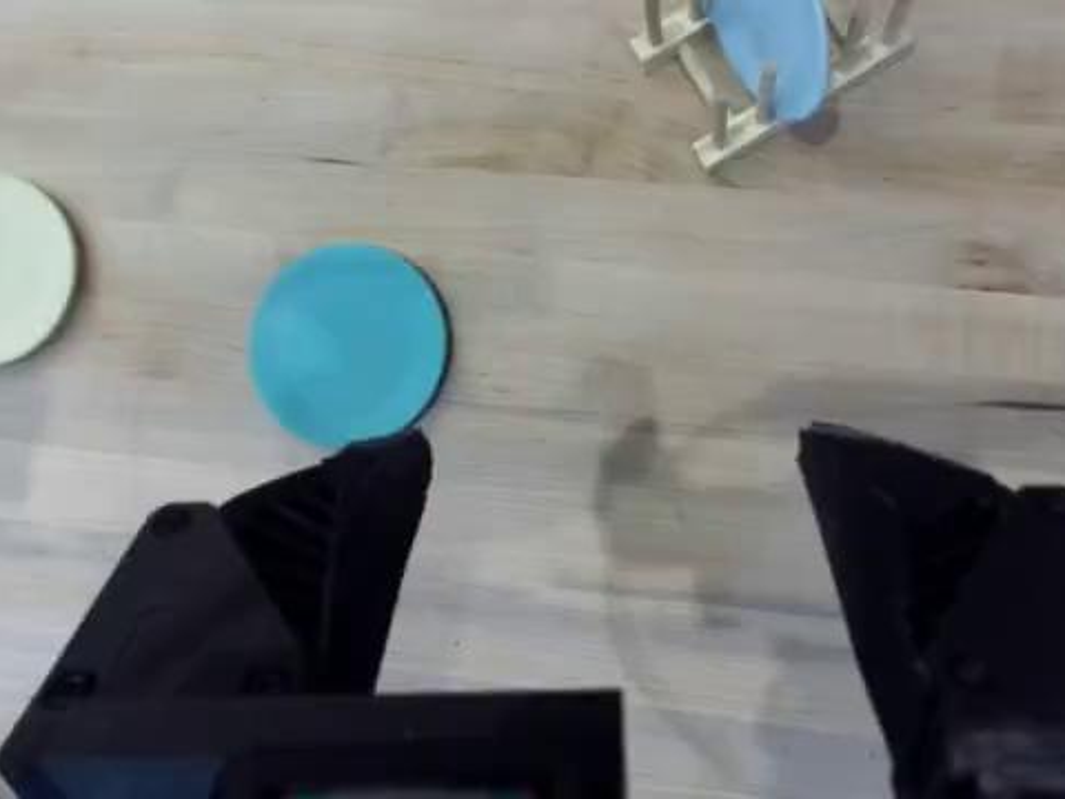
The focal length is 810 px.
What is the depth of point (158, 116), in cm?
48.3
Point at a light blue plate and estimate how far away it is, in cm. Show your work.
Position in the image: (349, 340)
Opposite edges: (250, 368), (446, 319)
Size in the image = √((446 - 250)² + (368 - 319)²) = 202 px
Physical size ≈ 11.7 cm
Depth = focal length · physical size / size in the image = 810 · 11.7 / 202 = 46.9 cm
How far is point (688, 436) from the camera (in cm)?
43.7
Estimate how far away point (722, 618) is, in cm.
43.0
